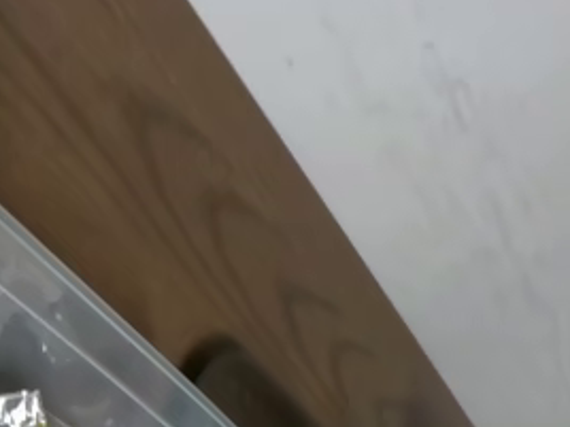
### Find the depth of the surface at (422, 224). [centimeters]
Somewhere near 59.9 centimetres.

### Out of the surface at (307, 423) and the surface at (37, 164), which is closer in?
The surface at (37, 164) is the nearer one.

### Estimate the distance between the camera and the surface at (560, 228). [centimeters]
Its depth is about 55.9 centimetres.

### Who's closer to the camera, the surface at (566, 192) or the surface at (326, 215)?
Going with the surface at (566, 192).

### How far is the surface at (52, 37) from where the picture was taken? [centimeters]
Roughly 37.0 centimetres from the viewpoint.

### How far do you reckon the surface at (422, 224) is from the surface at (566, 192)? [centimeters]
I'd say 12.3 centimetres.

